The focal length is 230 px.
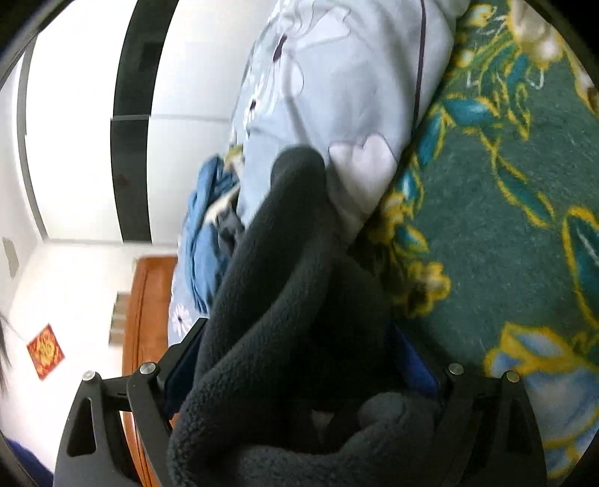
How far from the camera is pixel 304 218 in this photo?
0.10 meters

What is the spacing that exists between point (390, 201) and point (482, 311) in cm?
8.4

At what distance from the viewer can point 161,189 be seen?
1317 mm

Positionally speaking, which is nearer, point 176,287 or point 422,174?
point 422,174

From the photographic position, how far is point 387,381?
0.09m

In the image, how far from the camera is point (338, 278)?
9.7 cm

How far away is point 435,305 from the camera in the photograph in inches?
3.90

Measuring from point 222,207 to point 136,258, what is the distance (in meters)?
1.57

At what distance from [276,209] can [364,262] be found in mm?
86

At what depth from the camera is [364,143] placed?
0.380 feet

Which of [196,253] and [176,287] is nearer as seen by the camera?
[196,253]

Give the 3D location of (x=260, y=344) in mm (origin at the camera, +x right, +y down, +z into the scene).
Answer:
(-11, 27, 67)

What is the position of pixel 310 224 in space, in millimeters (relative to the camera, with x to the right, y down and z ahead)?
(6, -15, 100)

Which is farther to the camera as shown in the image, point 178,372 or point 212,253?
point 212,253

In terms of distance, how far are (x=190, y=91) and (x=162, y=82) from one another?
19.2cm

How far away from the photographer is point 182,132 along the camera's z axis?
1.10 meters

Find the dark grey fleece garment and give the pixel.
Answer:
(285, 300)

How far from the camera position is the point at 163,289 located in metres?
1.29

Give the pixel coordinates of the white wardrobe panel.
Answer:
[79, 124]
